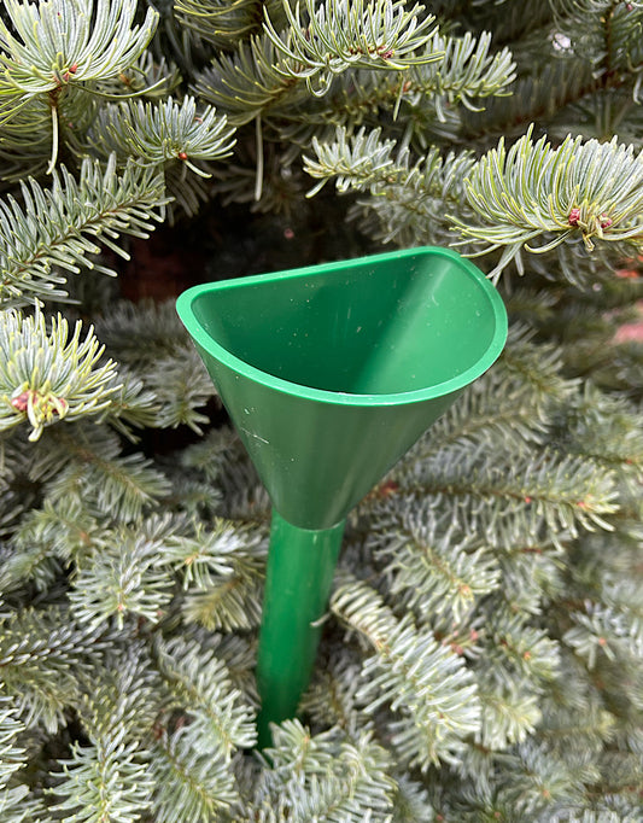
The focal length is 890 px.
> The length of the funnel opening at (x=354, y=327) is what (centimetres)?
Around 12.8 centimetres long.
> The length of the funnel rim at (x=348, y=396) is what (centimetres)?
Around 10.6 centimetres long.
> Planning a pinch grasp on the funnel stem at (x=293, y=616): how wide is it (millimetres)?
My estimate is 25 millimetres.
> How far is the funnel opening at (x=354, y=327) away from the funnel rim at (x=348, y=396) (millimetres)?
About 88 millimetres.
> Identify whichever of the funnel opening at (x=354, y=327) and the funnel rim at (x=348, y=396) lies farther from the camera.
That's the funnel opening.
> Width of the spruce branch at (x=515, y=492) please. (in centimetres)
My estimate is 4.1 centimetres.
